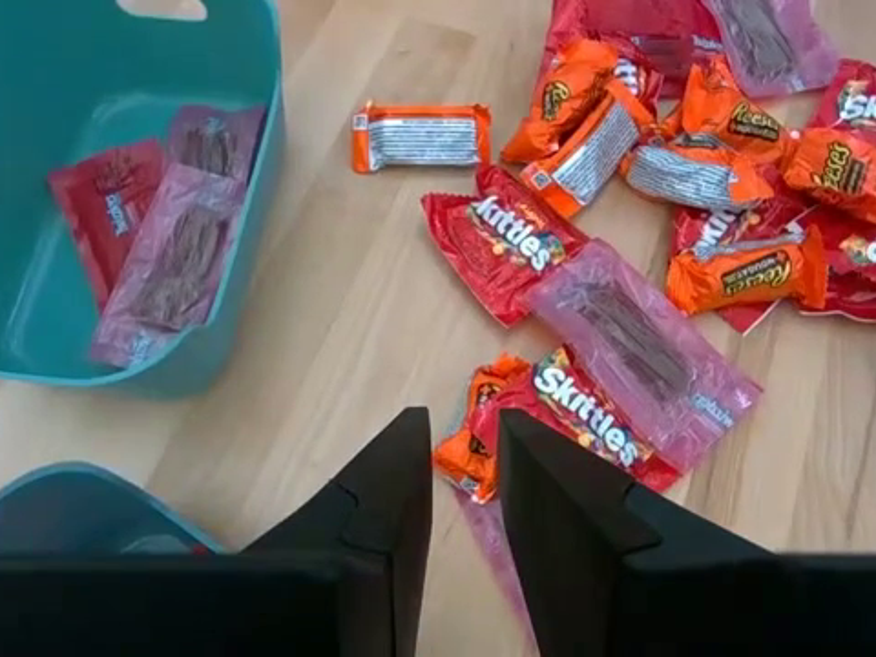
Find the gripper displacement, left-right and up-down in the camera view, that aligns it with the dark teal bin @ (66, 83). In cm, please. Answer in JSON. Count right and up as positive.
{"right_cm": -20.3, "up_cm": 7.5}
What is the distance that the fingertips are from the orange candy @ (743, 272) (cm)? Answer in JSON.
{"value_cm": 23.1}
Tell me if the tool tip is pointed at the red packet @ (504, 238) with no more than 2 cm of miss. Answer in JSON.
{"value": false}
